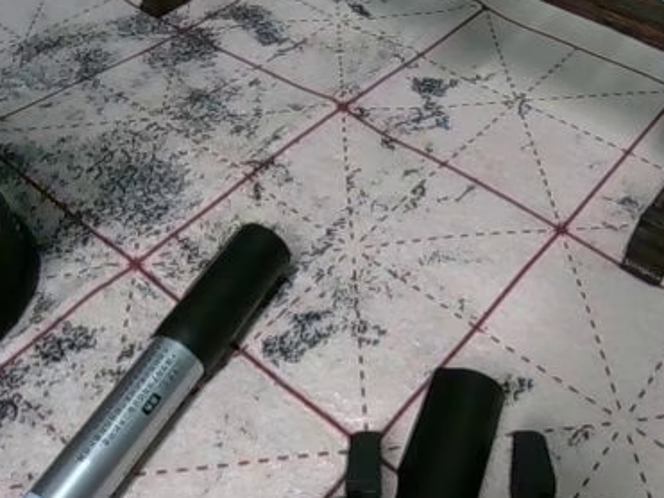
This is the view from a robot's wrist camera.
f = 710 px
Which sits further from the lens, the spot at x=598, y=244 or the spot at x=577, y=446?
spot at x=598, y=244
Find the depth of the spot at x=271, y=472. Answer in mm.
187
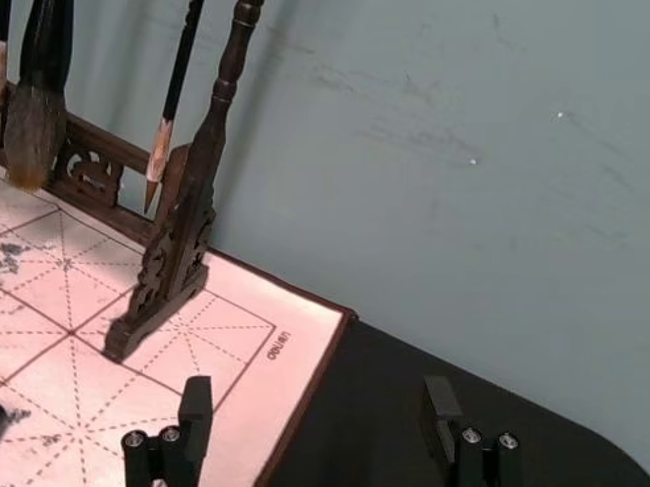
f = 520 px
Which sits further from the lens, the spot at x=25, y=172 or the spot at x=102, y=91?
spot at x=102, y=91
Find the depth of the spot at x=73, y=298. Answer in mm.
327
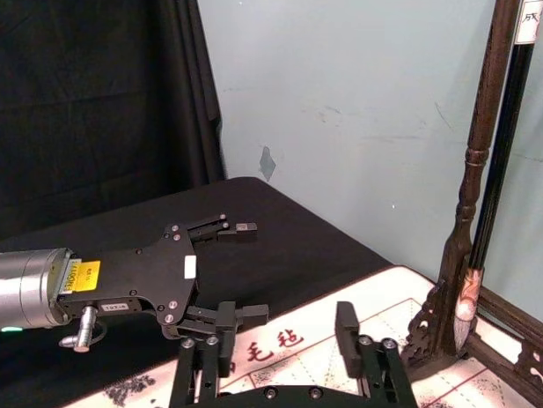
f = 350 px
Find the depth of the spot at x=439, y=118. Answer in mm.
351
